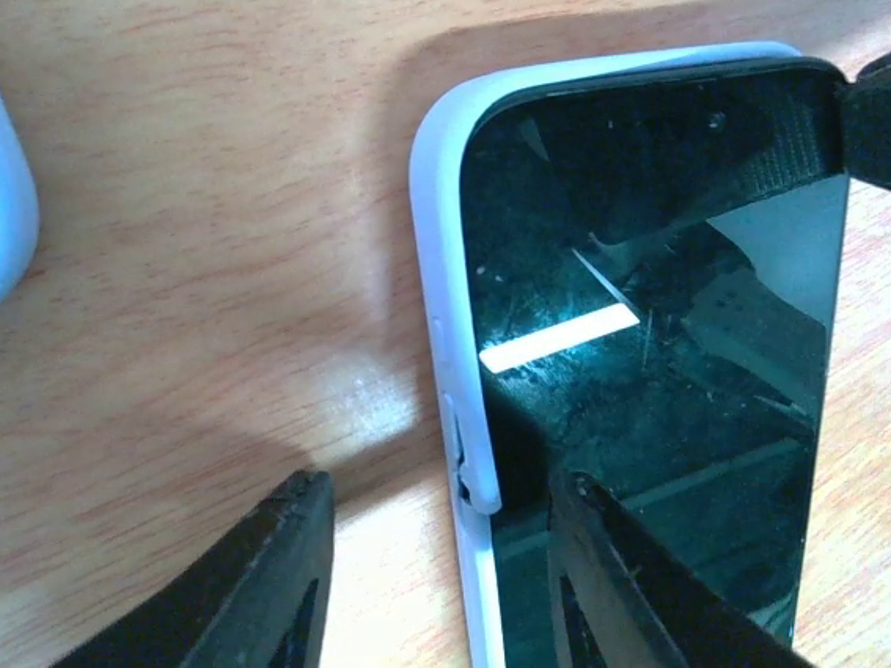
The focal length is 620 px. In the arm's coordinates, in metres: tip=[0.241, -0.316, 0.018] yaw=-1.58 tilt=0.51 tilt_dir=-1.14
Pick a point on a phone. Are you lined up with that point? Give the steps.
Phone: at (627, 216)
Going straight down, the gripper lands at: (433, 495)
Error right in the picture ≈ 0.028 m
Error up in the picture ≈ 0.044 m
Picture right, in the arm's axes = (cos(yaw), sin(yaw)) = (cos(-1.58), sin(-1.58)) = (-0.009, -1.000)
Picture up, in the arm's axes = (-sin(yaw), cos(yaw)) = (1.000, -0.009)
Move = error right × picture right + error up × picture up = 0.028 × (-0.009, -1.000) + 0.044 × (1.000, -0.009) = (0.044, -0.028) m
Target = tip + move = (0.241, -0.316) + (0.044, -0.028) = (0.285, -0.344) m
Distance to move = √(0.044² + (-0.028)²) = 0.052 m
Lined up (within 0.02 m)? 0.052 ≥ 0.02, so no
